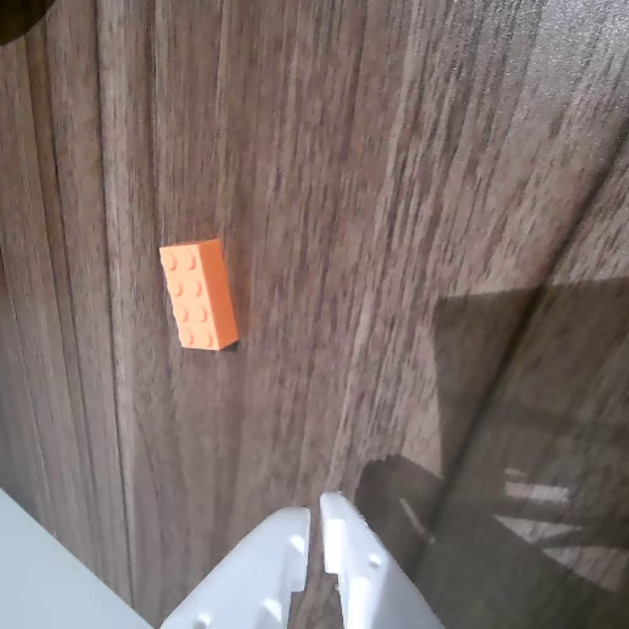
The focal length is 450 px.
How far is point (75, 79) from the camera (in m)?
0.162
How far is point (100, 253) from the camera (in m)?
0.184
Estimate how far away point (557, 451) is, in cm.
10.4
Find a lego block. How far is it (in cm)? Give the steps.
Pixel: (198, 294)
Edges: (190, 242), (209, 349)
Apparent size = sqrt((209 - 190)^2 + (349 - 242)^2) = 109 px
Physical size: about 3.4 cm
Depth = focal length * physical size / apparent size = 450 * 3.4 / 109 = 14.0 cm
